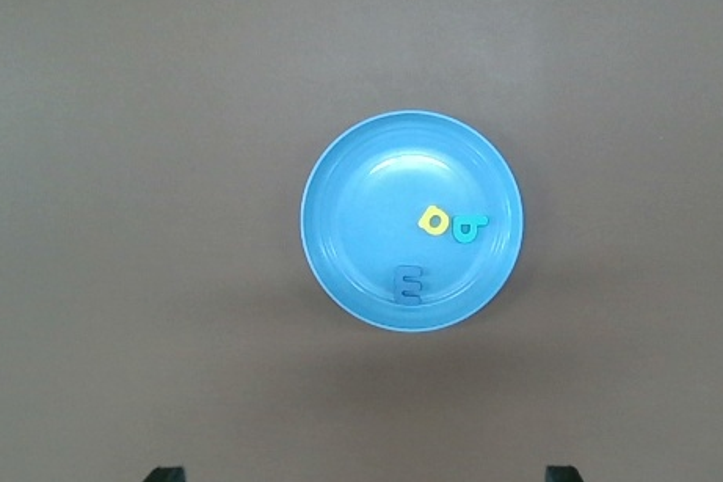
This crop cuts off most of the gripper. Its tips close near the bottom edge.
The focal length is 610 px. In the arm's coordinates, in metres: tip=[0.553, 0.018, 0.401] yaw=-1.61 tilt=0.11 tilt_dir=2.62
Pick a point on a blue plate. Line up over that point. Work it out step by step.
Blue plate: at (410, 211)
Going straight down, the gripper lands at: (417, 236)
Offset right in the picture ~ -0.007 m
Offset up in the picture ~ 0.023 m
Picture right, in the arm's axes = (cos(yaw), sin(yaw)) = (cos(-1.61), sin(-1.61)) = (-0.039, -0.999)
Picture up, in the arm's axes = (-sin(yaw), cos(yaw)) = (0.999, -0.039)
Move = offset right * picture right + offset up * picture up = -0.007 * (-0.039, -0.999) + 0.023 * (0.999, -0.039) = (0.023, 0.006) m
Goal = tip + move = (0.553, 0.018) + (0.023, 0.006) = (0.576, 0.024) m
Distance to move = sqrt(0.023**2 + 0.006**2) = 0.024 m
Lined up to begin with (within 0.02 m)? 0.024 >= 0.02, so no
